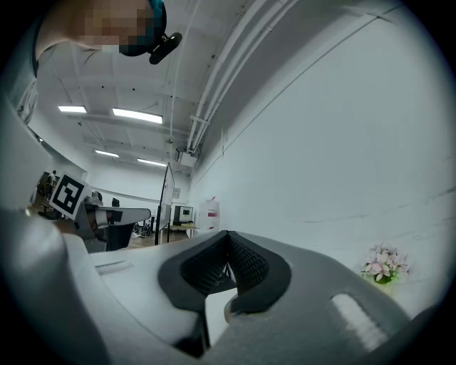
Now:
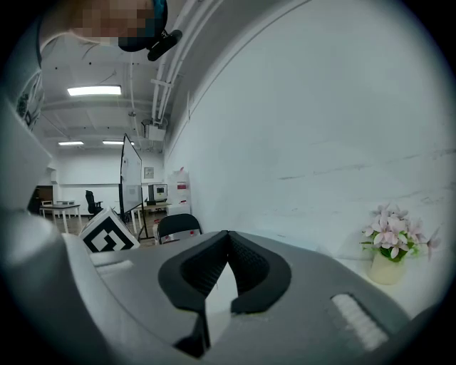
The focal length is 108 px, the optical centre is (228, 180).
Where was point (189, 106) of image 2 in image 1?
[223, 143]
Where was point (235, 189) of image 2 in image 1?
[266, 225]
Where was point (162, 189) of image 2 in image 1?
[187, 212]
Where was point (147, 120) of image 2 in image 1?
[182, 148]
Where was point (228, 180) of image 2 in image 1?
[260, 217]
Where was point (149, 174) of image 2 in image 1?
[176, 194]
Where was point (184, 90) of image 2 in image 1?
[218, 126]
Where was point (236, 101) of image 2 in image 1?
[269, 151]
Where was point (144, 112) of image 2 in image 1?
[180, 140]
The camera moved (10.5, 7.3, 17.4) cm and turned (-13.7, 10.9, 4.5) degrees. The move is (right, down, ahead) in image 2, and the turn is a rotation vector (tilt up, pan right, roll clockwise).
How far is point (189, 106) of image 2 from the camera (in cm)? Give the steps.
Same point in image 1: (223, 143)
Lens distortion: too large to triangulate
Depth ≈ 141.8 cm
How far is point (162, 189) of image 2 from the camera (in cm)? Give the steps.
Same point in image 1: (187, 212)
Lens distortion: too large to triangulate
Depth ≈ 249.7 cm
